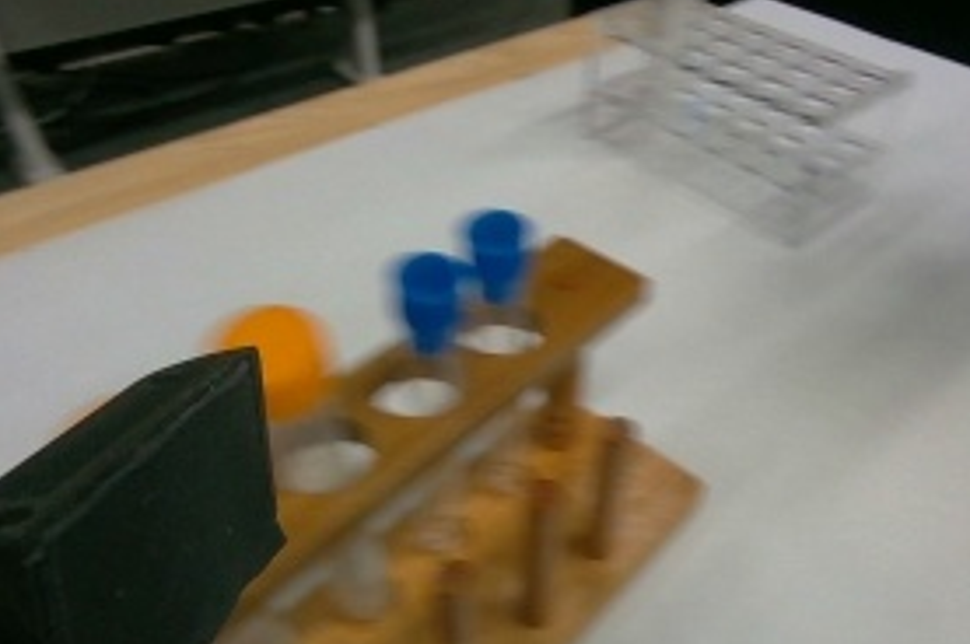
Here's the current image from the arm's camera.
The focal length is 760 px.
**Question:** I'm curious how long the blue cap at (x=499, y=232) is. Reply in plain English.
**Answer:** Approximately 22 mm.

